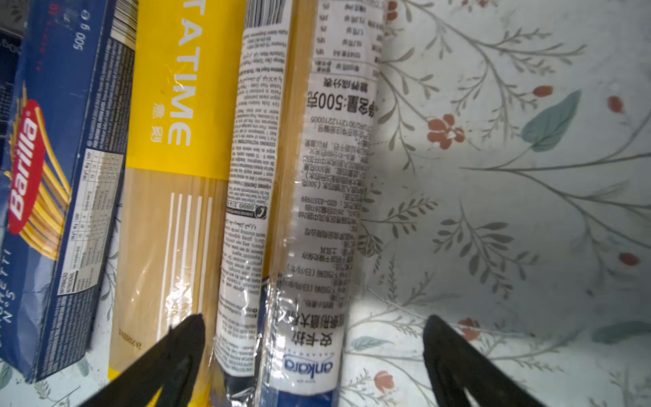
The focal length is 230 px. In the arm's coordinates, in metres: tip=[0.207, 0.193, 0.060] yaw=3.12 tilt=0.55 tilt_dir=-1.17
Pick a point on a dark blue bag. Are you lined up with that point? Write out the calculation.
Dark blue bag: at (309, 211)
Where the gripper would land: (322, 303)
Gap right in the picture ≈ -0.006 m
Gap up in the picture ≈ 0.045 m
Picture right, in the arm's axes = (cos(yaw), sin(yaw)) = (cos(3.12), sin(3.12)) = (-1.000, 0.022)
Picture up, in the arm's axes = (-sin(yaw), cos(yaw)) = (-0.022, -1.000)
Move = gap right · picture right + gap up · picture up = -0.006 · (-1.000, 0.022) + 0.045 · (-0.022, -1.000) = (0.005, -0.045) m
Goal = tip + move = (0.207, 0.193) + (0.005, -0.045) = (0.212, 0.148) m
Length of the move = √(0.005² + (-0.045)²) = 0.045 m
Lined up (within 0.02 m)? 0.045 ≥ 0.02, so no
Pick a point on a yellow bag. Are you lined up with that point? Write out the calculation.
Yellow bag: at (169, 176)
Where the gripper would land: (322, 303)
Gap right in the picture ≈ -0.090 m
Gap up in the picture ≈ 0.064 m
Picture right, in the arm's axes = (cos(yaw), sin(yaw)) = (cos(3.12), sin(3.12)) = (-1.000, 0.022)
Picture up, in the arm's axes = (-sin(yaw), cos(yaw)) = (-0.022, -1.000)
Move = gap right · picture right + gap up · picture up = -0.090 · (-1.000, 0.022) + 0.064 · (-0.022, -1.000) = (0.089, -0.066) m
Goal = tip + move = (0.207, 0.193) + (0.089, -0.066) = (0.296, 0.127) m
Length of the move = √(0.089² + (-0.066)²) = 0.111 m
Lined up (within 0.02 m)? 0.111 ≥ 0.02, so no
